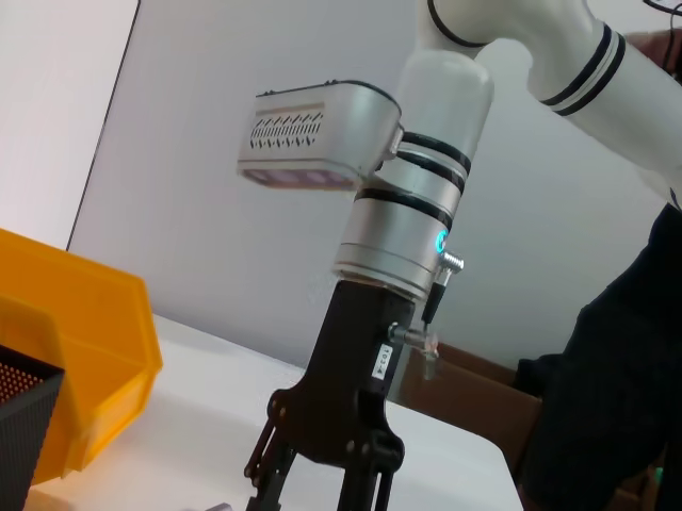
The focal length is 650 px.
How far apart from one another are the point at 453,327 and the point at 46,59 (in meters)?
2.11

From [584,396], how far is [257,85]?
2.463 feet

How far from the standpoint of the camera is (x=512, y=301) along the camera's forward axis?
8.352 feet

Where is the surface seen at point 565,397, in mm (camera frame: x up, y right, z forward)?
(-244, 404, 1144)

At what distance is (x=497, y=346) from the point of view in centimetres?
257.1

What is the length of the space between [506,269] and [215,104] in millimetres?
1919

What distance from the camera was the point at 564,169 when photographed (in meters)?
2.46

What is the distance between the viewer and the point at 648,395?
104.0 centimetres

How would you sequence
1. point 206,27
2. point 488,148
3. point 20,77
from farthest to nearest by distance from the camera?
point 488,148, point 206,27, point 20,77

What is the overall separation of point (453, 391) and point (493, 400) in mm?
148

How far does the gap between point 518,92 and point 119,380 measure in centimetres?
223.5

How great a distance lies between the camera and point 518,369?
100.87 inches

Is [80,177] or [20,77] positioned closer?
[20,77]

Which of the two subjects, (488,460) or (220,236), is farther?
(220,236)

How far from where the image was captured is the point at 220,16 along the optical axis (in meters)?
0.80

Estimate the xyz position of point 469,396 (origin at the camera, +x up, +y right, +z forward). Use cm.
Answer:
(-50.3, 49.2, 236.9)

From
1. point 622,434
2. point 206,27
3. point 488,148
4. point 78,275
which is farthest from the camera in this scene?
point 488,148

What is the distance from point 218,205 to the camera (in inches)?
32.37

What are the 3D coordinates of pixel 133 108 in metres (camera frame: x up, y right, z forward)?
(0.188, -0.249, 0.815)

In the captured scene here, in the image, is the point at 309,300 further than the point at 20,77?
Yes

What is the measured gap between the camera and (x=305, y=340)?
836 millimetres

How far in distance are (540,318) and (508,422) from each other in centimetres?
43.8

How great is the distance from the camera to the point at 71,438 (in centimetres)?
36.5
